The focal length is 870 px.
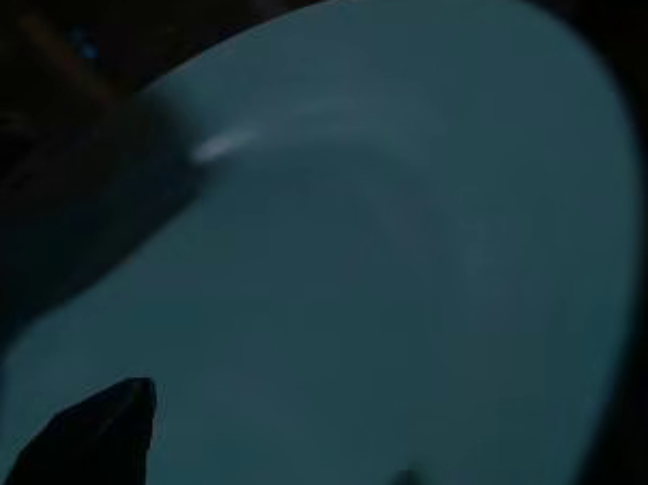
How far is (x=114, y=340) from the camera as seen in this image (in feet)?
0.675

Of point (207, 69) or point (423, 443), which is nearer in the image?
point (423, 443)

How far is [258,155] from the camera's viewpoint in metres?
0.217

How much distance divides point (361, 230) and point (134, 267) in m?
0.071

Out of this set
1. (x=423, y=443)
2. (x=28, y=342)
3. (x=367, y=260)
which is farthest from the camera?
(x=28, y=342)

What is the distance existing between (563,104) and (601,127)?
0.46 inches

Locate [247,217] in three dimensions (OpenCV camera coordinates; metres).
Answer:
(-0.018, -0.006, 0.207)

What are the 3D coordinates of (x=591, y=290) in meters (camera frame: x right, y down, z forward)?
(0.036, 0.007, 0.117)

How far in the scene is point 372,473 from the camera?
0.131 meters

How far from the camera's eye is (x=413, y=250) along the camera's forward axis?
0.526ft

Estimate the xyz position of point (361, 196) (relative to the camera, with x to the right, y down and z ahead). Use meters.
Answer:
(0.008, -0.010, 0.184)

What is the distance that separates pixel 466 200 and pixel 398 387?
36 millimetres

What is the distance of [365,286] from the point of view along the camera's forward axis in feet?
0.542

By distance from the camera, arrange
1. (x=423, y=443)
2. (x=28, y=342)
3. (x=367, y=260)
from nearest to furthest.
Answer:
(x=423, y=443) → (x=367, y=260) → (x=28, y=342)

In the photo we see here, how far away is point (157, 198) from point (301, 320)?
0.078m

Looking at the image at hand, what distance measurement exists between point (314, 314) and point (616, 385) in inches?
2.90

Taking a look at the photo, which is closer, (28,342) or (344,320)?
(344,320)

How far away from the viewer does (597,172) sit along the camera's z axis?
13.1 centimetres

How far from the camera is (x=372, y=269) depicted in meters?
0.167

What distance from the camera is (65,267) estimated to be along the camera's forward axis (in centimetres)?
23.5

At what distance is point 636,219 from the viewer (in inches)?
4.68

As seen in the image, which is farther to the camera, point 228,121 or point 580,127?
point 228,121

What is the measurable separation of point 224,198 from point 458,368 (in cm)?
10.1
